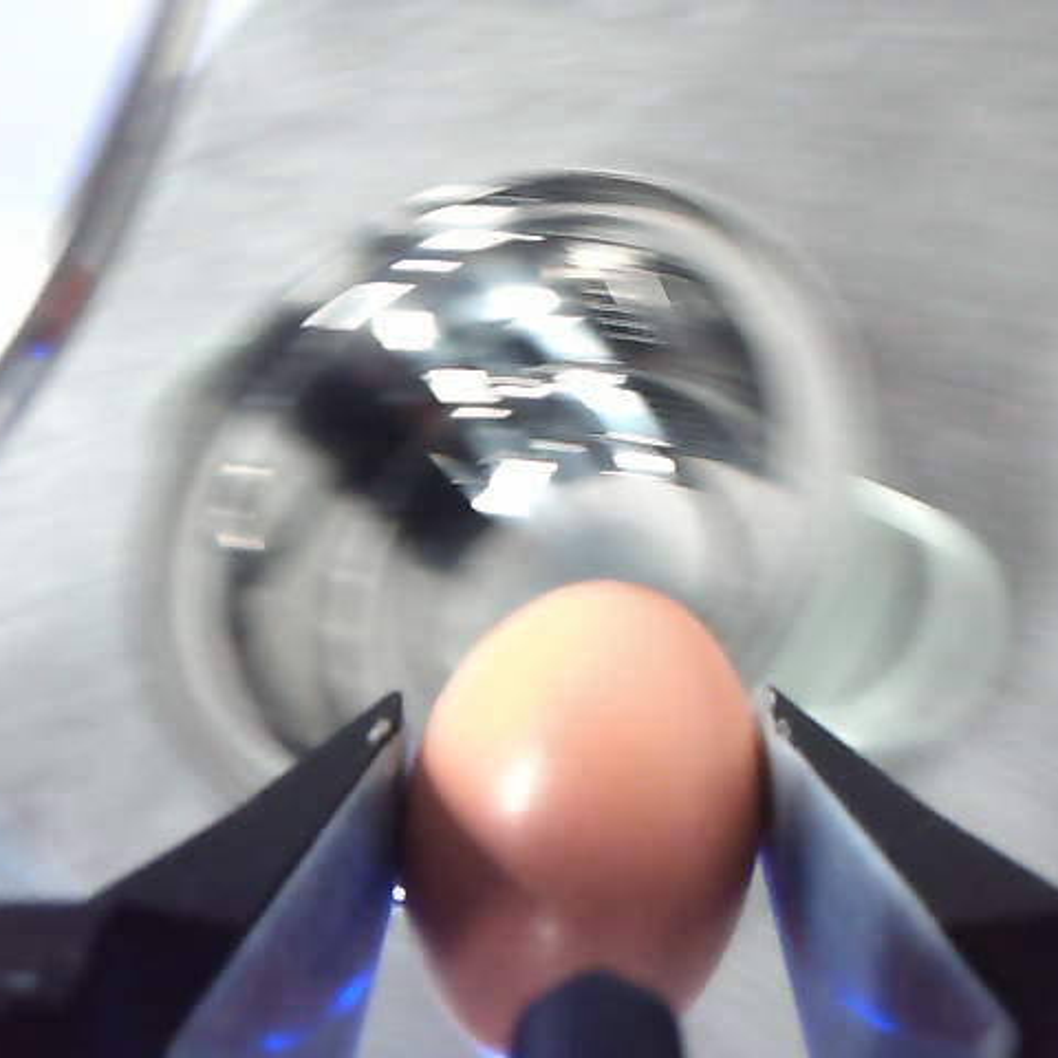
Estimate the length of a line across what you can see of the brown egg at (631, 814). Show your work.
True size ≈ 4.0 cm
Endpoints: (408, 814), (759, 814)
Size in the image = 759 - 408 = 351 px
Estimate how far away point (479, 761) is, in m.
0.106
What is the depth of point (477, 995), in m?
0.100
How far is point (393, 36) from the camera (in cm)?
70.7
